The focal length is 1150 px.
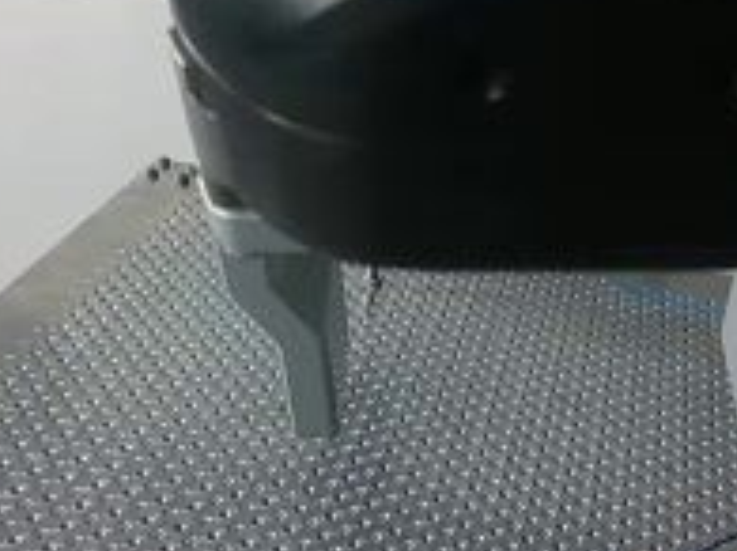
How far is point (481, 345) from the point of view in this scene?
895mm

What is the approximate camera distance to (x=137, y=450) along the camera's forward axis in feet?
2.397

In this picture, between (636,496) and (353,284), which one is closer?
(636,496)

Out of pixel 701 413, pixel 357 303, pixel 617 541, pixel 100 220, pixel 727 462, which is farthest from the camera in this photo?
pixel 100 220

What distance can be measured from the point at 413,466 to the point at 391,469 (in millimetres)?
17

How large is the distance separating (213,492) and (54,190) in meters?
1.132

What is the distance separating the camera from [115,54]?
1618 mm

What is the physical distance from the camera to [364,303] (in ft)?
3.059

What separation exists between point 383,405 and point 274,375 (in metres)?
0.082

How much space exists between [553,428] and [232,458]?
229mm

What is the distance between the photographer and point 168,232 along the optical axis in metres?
1.008

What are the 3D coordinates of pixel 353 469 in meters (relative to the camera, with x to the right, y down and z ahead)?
(-0.010, 0.125, 0.734)

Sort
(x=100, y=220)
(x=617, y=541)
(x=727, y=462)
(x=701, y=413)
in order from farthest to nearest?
(x=100, y=220)
(x=701, y=413)
(x=727, y=462)
(x=617, y=541)

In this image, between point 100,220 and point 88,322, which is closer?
point 88,322

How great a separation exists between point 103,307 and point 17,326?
66 millimetres

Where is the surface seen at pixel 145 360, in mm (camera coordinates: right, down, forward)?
(-157, 61, 823)

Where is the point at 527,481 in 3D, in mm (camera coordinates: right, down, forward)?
(104, 136, 744)

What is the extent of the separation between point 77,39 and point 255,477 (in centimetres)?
105.6

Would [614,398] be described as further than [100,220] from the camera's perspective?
No

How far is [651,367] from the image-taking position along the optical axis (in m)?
0.891

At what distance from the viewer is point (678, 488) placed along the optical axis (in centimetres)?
75.2

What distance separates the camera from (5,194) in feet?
5.801

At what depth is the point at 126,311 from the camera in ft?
2.888
